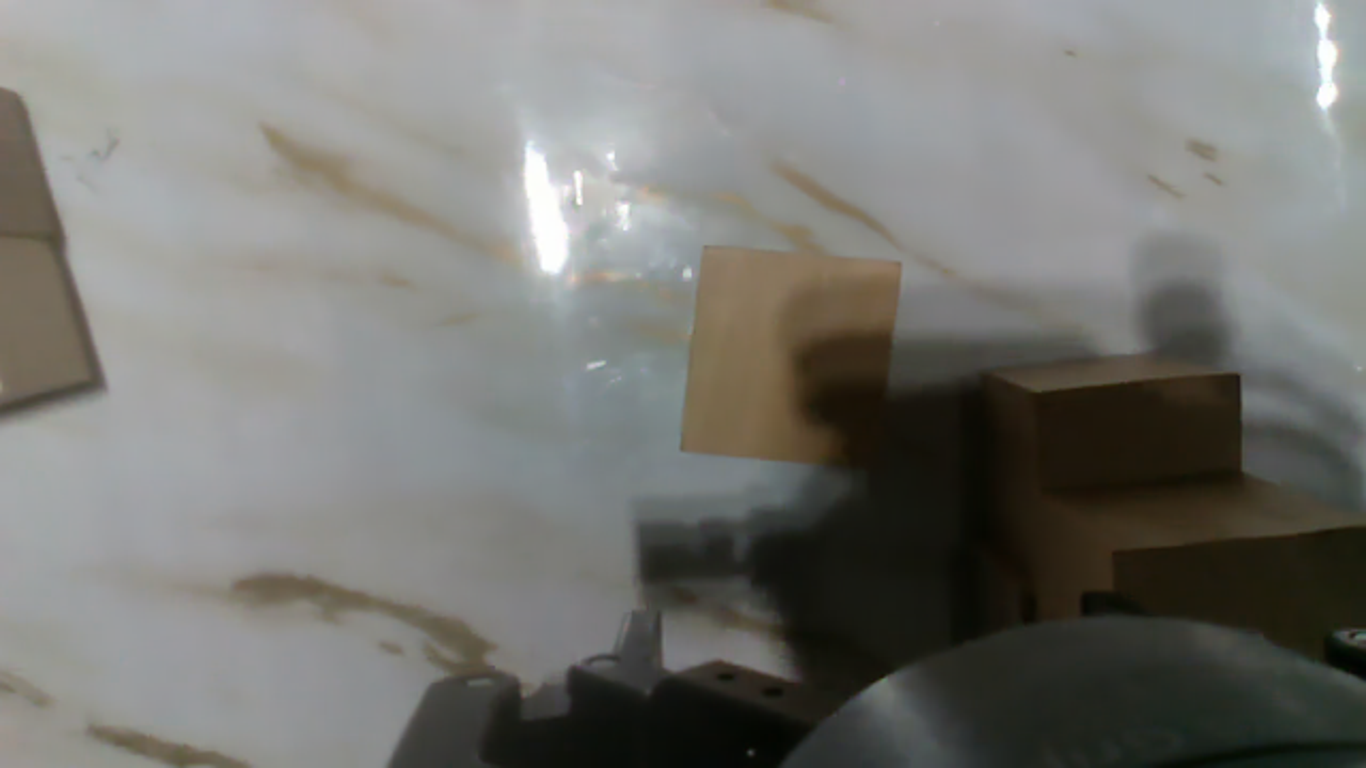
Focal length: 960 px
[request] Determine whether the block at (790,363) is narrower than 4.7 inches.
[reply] yes
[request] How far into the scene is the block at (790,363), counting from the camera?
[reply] Maybe 0.274 meters.
